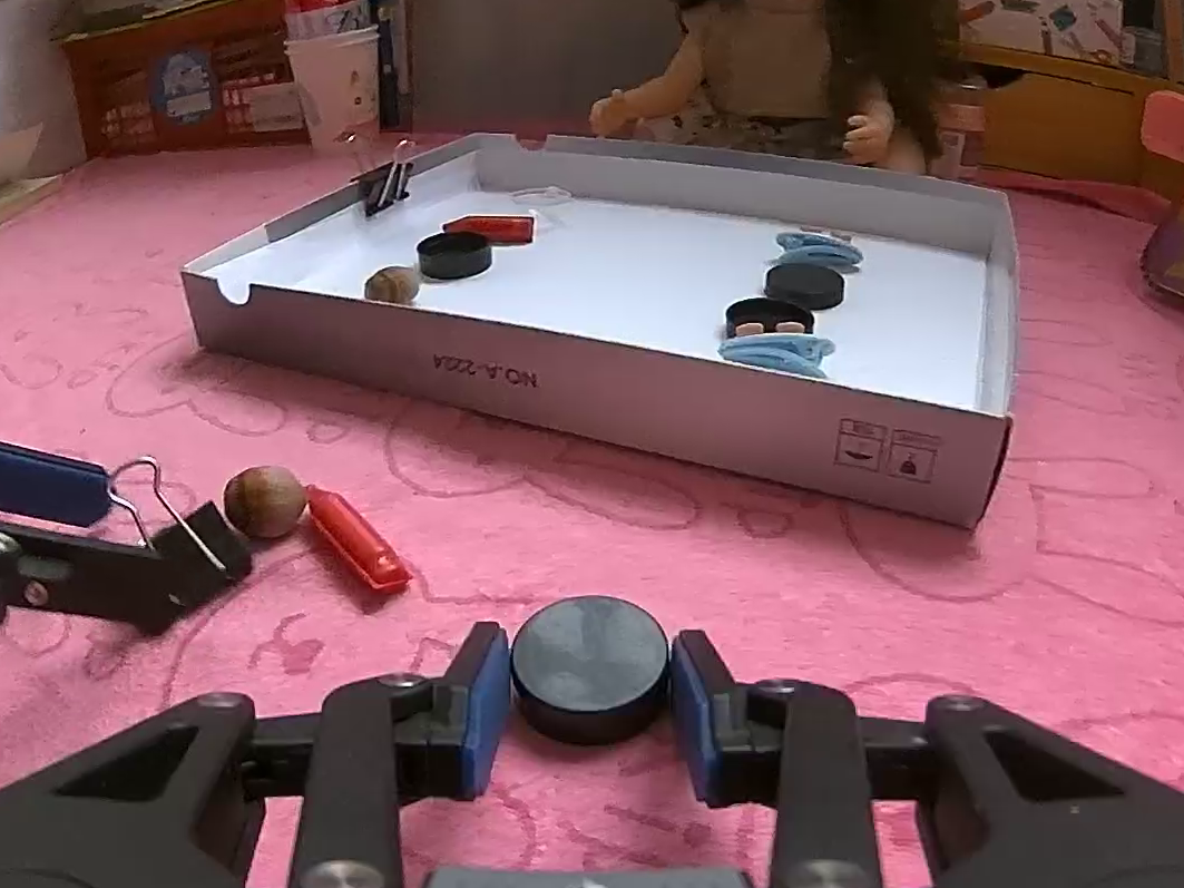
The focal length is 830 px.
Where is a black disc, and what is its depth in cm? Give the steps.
Position in the image: (588, 662)
Opposite edges: (590, 596), (590, 743)
Apparent size = 743 − 596 = 147 px
Actual size ≈ 2.8 cm
Distance from the camera = focal length × actual size / apparent size = 830 × 2.8 / 147 = 15.8 cm
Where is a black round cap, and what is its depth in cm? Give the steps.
Position in the image: (446, 255)
Opposite edges: (418, 258), (490, 253)
Apparent size = √((490 − 418)² + (258 − 253)²) = 72 px
Actual size ≈ 3.2 cm
Distance from the camera = focal length × actual size / apparent size = 830 × 3.2 / 72 = 36.9 cm
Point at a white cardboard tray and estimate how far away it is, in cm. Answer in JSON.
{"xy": [632, 315], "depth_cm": 32.2}
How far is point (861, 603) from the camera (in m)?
0.190
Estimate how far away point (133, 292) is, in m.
0.387
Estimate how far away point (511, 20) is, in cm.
57.8
